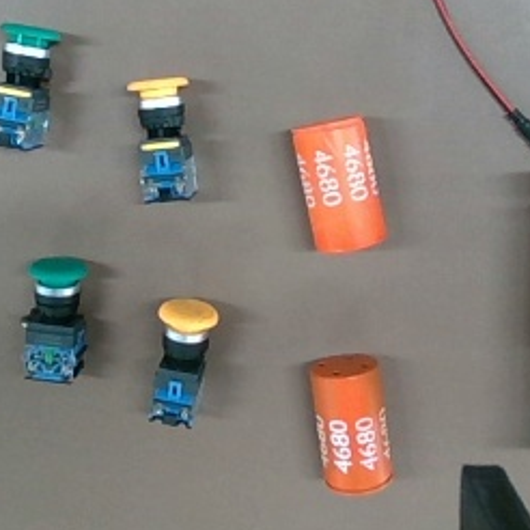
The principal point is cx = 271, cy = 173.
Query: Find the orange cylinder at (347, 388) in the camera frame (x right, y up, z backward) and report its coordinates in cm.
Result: (4.8, -13.6, -52.4)
